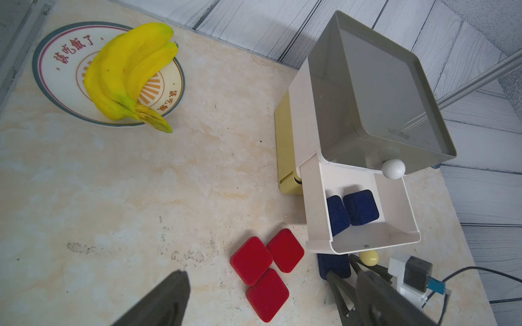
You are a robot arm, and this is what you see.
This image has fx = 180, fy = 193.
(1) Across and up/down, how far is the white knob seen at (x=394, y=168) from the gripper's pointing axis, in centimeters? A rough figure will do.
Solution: To center the white knob seen at (x=394, y=168) on the tool axis, the gripper moves 18 cm right and 2 cm down.
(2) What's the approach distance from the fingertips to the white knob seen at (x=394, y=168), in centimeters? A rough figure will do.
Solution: The remaining forward travel before the fingers are even with the white knob seen at (x=394, y=168) is 17 cm.
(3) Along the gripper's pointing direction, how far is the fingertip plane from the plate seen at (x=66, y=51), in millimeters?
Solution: The along-axis distance from the fingertips to the plate seen at (x=66, y=51) works out to 281 mm.
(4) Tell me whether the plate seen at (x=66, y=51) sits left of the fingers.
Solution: Yes.
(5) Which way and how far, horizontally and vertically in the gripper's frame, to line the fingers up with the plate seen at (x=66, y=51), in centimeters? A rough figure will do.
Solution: The in-plane displacement from the gripper axis to the plate seen at (x=66, y=51) amounts to 32 cm left and 12 cm up.
